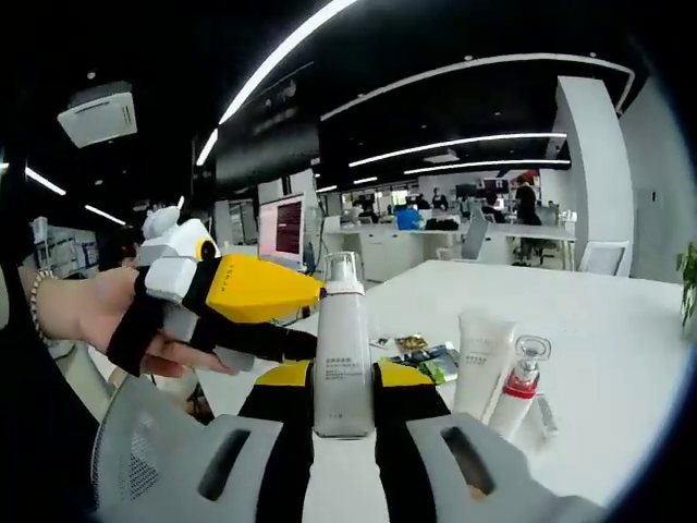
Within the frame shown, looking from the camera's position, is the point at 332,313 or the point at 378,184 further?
the point at 378,184

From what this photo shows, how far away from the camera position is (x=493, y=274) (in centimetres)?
83.5

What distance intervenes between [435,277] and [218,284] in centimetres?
92.5

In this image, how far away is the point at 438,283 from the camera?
0.833 metres

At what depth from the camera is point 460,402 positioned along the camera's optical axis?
0.668 ft

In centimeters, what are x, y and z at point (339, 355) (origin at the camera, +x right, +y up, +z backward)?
(-0.3, -4.4, -10.3)

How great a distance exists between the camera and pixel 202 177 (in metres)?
1.253

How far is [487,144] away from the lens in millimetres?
4029

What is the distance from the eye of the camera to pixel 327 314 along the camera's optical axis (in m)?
0.122

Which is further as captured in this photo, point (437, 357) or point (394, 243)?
point (394, 243)

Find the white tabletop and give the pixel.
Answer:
(610, 327)

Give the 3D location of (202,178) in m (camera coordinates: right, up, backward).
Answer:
(-0.961, 0.564, -1.257)

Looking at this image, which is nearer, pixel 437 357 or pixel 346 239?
pixel 437 357

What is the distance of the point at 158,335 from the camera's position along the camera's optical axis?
126 millimetres

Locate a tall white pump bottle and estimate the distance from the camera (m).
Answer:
(343, 360), 0.102 m

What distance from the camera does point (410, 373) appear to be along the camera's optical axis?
3.59 inches

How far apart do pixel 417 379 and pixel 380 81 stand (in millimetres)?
3335

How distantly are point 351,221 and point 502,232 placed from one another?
293.6cm

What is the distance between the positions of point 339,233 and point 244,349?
11.307ft

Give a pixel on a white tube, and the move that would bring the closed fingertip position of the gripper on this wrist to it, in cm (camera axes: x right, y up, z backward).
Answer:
(482,363), offset (12.6, -4.5, -5.5)
